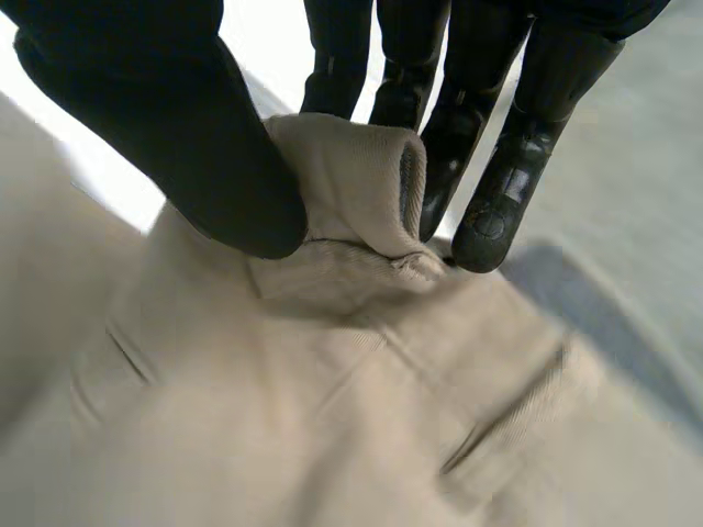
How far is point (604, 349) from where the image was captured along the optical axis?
58.4 centimetres

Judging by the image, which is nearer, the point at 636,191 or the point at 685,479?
the point at 685,479

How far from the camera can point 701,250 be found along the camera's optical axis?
559 mm

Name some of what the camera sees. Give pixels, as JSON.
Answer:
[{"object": "shorts", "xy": [352, 176]}]

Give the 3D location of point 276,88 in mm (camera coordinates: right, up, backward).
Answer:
(-85, 204, -513)

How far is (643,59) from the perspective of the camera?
0.703 meters

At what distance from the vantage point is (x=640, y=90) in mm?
686

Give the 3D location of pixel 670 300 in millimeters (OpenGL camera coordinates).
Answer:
(422, -53, -560)

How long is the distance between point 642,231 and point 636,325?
138 millimetres

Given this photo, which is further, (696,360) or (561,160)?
(561,160)

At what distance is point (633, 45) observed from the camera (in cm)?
72.6

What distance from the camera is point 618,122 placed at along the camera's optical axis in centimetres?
69.0

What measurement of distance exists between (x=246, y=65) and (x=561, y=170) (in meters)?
0.530

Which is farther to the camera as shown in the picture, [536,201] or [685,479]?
[536,201]

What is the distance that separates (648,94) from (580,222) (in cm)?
23.2

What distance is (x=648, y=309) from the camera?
571 mm

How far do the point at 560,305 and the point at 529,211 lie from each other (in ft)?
0.572

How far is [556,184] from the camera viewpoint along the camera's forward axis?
2.349 ft
